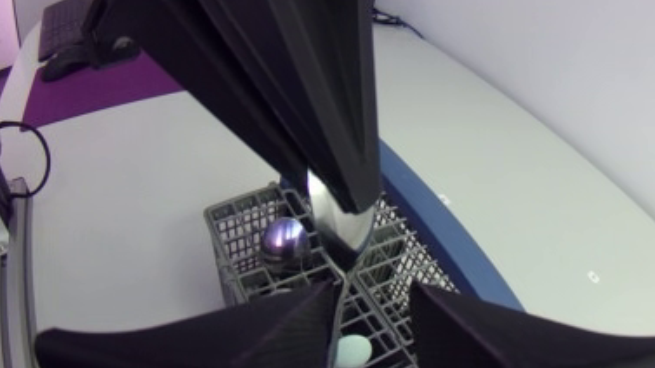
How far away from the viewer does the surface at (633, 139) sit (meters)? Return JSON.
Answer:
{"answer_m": 0.558}
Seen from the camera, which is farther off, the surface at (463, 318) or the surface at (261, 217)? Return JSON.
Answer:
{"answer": "surface at (261, 217)"}
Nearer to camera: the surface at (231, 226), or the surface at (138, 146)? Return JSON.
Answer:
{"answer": "surface at (231, 226)"}
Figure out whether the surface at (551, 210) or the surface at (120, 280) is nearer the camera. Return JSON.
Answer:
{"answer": "surface at (120, 280)"}
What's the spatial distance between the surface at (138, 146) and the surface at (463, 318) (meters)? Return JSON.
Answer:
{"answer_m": 0.535}
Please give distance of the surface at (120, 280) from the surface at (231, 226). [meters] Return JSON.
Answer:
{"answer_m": 0.163}
